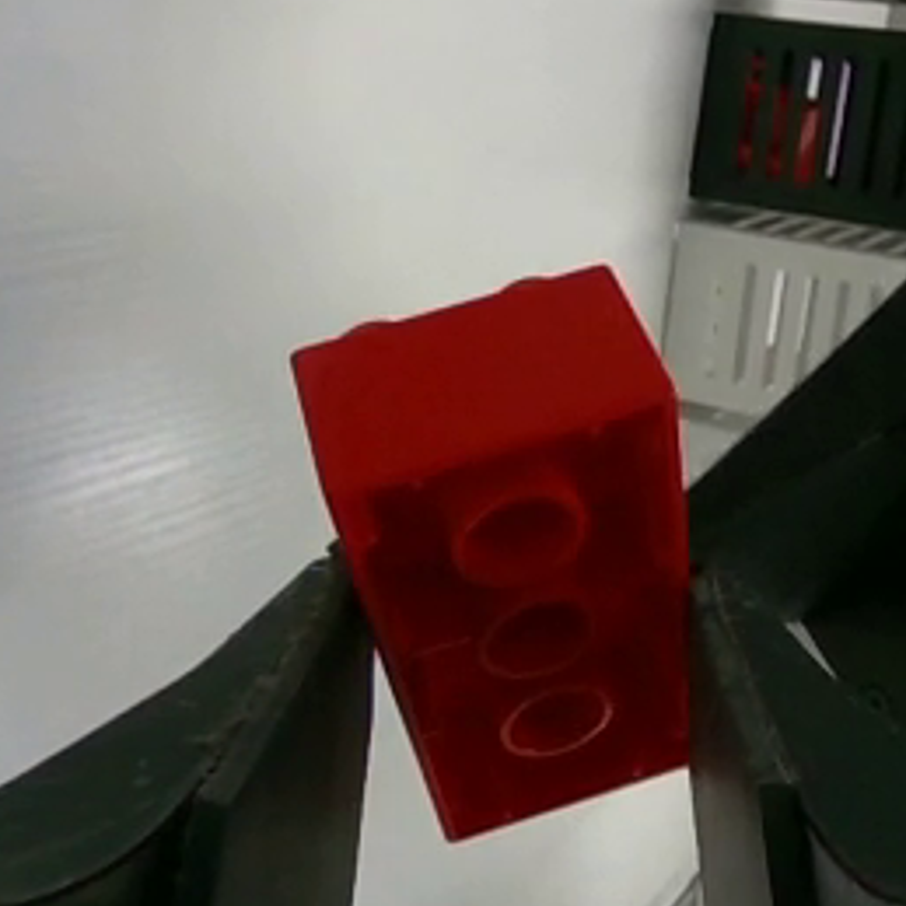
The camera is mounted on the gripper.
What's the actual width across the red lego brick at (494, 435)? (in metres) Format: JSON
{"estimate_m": 0.031}
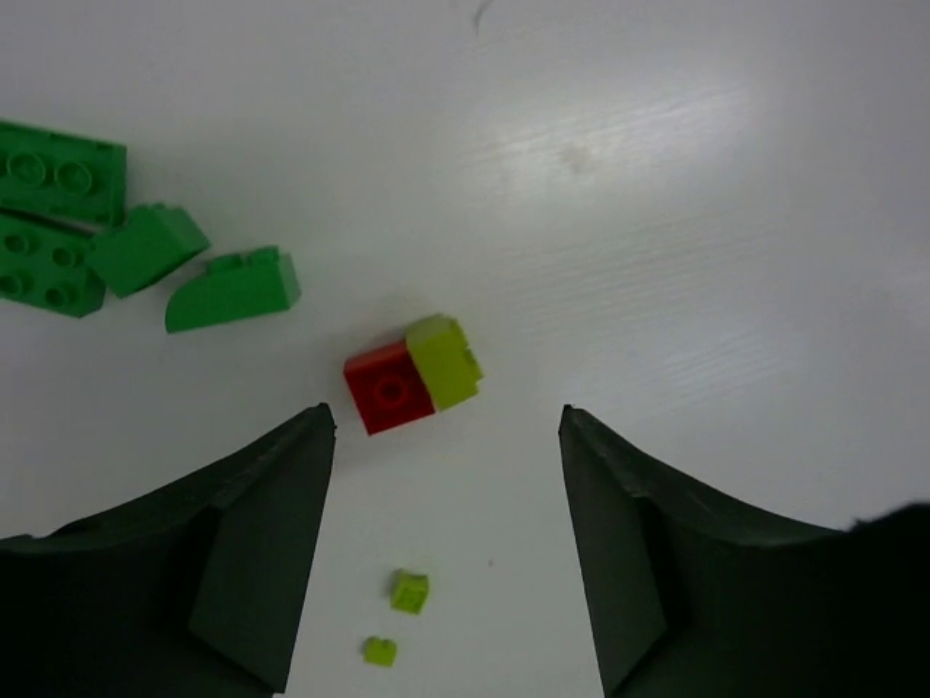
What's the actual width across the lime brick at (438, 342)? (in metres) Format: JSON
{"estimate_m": 0.023}
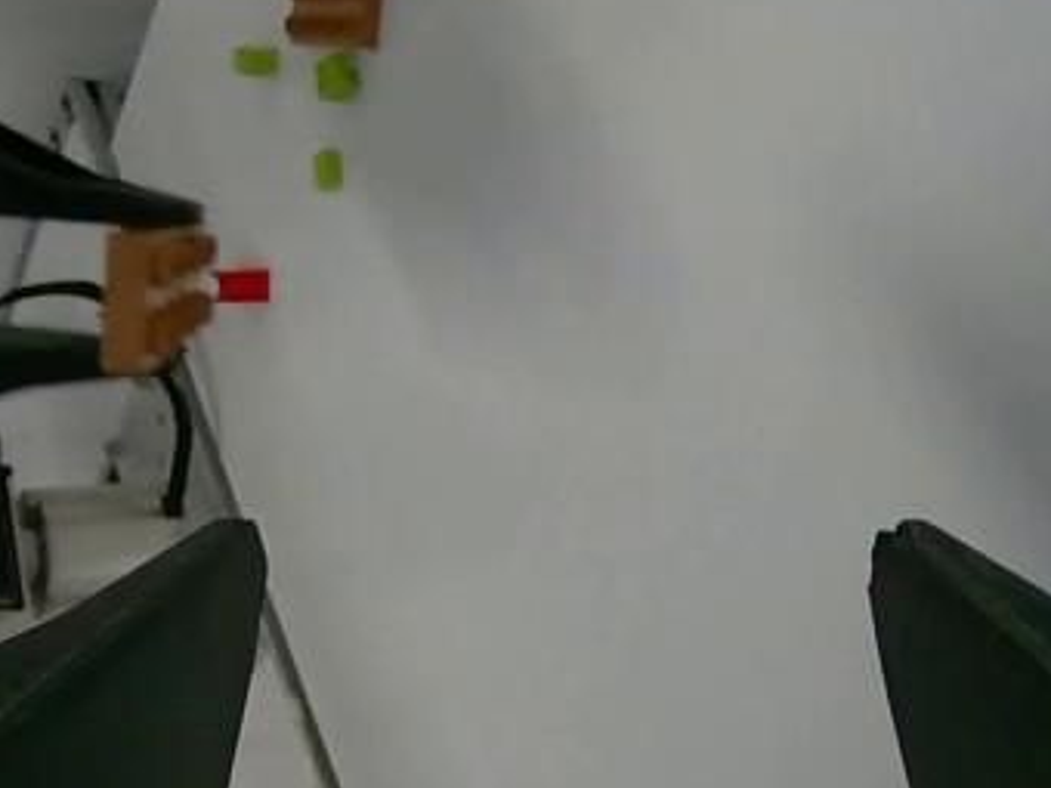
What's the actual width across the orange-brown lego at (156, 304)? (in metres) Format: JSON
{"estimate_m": 0.024}
